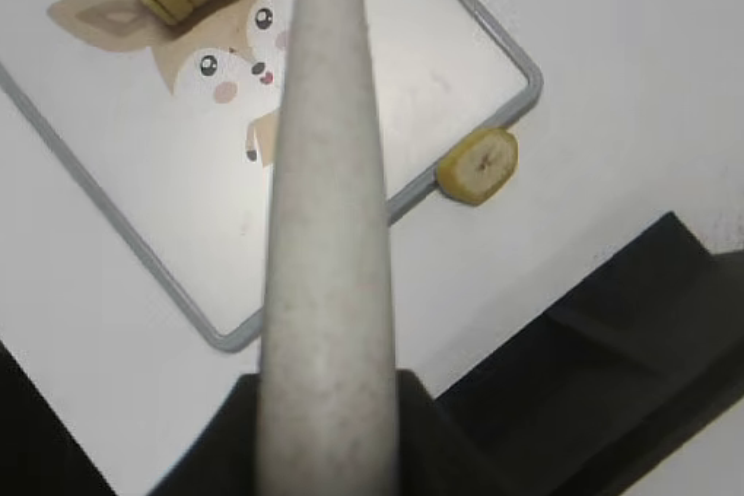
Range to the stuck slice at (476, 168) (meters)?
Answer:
0.364 meters from the camera.
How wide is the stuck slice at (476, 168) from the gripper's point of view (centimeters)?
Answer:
Best guess: 4.3 centimeters.
